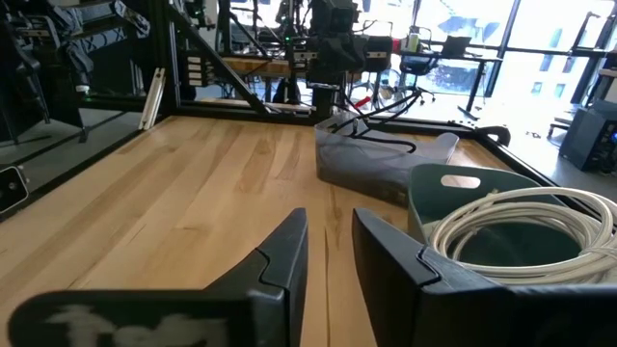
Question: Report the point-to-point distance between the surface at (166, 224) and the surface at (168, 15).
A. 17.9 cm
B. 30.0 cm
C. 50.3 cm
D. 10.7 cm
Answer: C. 50.3 cm

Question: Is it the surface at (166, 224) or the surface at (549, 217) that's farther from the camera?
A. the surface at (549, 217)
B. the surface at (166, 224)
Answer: B. the surface at (166, 224)

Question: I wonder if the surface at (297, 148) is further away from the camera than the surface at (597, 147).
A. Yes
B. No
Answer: B. No

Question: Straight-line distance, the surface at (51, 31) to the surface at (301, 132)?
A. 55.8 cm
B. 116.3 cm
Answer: A. 55.8 cm

